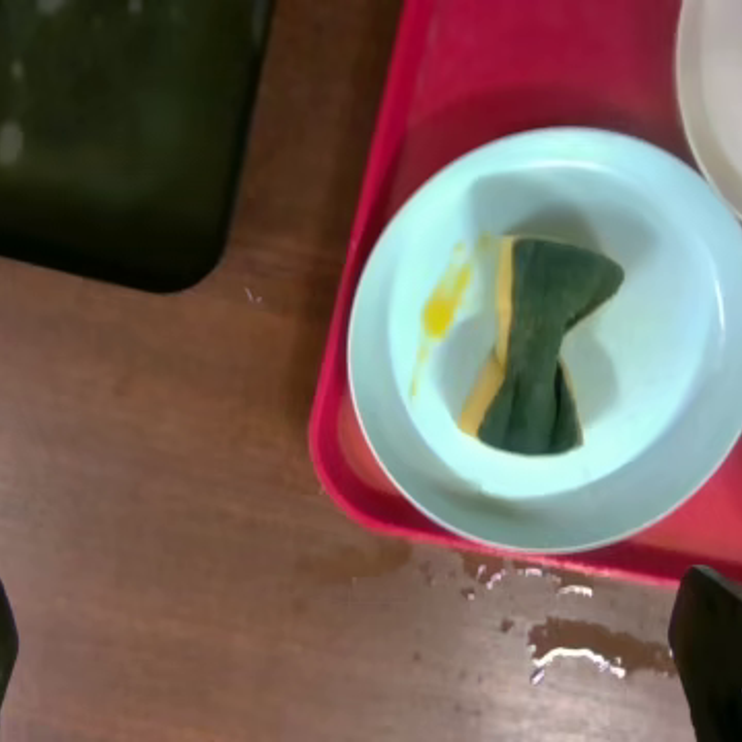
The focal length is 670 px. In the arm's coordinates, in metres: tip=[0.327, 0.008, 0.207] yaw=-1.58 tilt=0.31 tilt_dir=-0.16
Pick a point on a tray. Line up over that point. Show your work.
Tray: pixel (508, 69)
Where the gripper would land: (321, 378)
Offset right in the image ≈ 0.081 m
Offset up in the image ≈ 0.136 m
Image right, in the arm's axes = (cos(yaw), sin(yaw)) = (cos(-1.58), sin(-1.58)) = (-0.009, -1.000)
Image up, in the arm's axes = (-sin(yaw), cos(yaw)) = (1.000, -0.009)
Move = offset right · image right + offset up · image up = 0.081 · (-0.009, -1.000) + 0.136 · (1.000, -0.009) = (0.135, -0.082) m
Target = tip + move = (0.327, 0.008) + (0.135, -0.082) = (0.462, -0.074) m
Distance to move = √(0.135² + (-0.082)²) = 0.158 m
Lined up already (within 0.02 m)? 0.158 ≥ 0.02, so no
